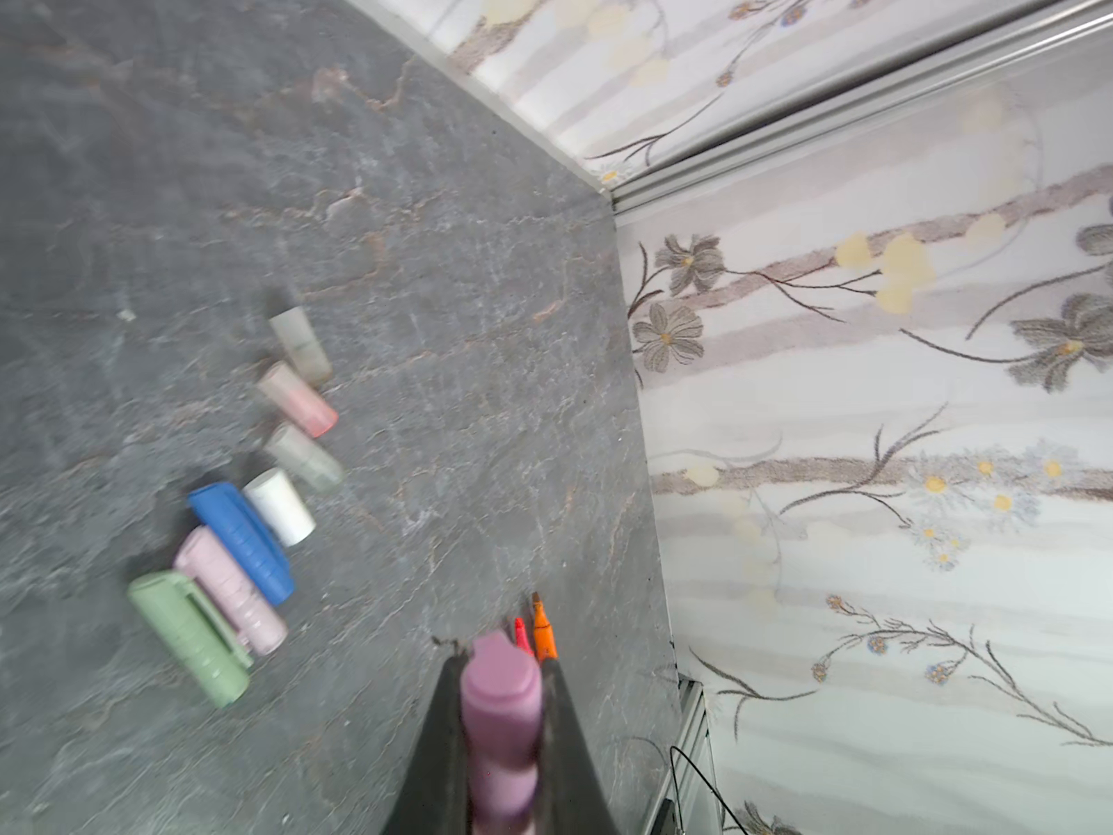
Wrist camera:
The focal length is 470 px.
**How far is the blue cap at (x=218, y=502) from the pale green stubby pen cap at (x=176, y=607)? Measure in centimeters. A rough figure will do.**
4 centimeters

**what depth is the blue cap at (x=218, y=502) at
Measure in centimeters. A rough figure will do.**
19 centimeters

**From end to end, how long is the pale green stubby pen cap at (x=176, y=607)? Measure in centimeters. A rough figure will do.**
6 centimeters

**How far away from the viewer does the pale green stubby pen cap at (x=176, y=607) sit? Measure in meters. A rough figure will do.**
0.17 meters

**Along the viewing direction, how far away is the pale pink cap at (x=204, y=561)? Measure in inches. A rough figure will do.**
7 inches

